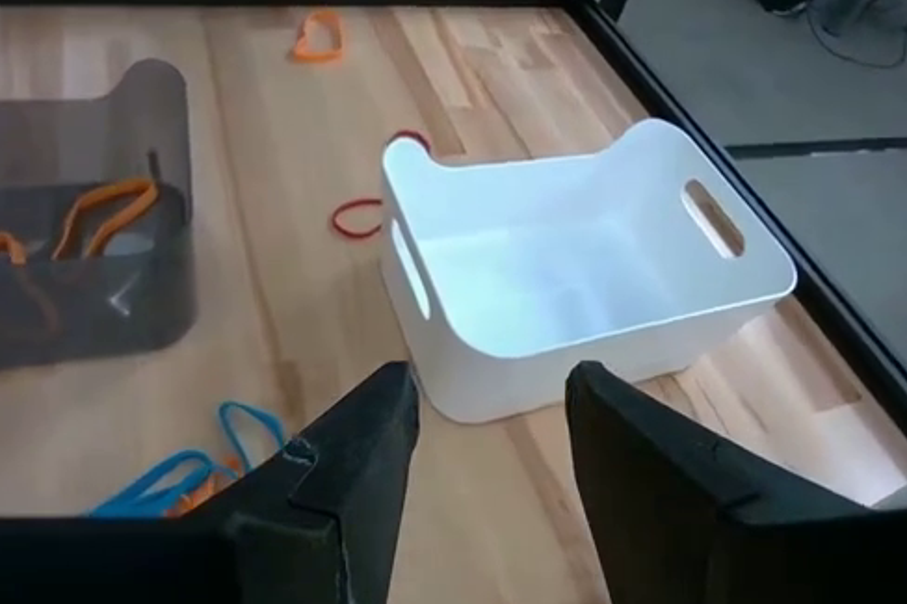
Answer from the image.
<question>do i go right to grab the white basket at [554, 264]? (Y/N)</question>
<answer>Y</answer>
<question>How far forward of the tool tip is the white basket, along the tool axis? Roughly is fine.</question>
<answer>11 inches</answer>
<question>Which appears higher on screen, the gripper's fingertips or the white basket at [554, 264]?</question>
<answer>the white basket at [554, 264]</answer>
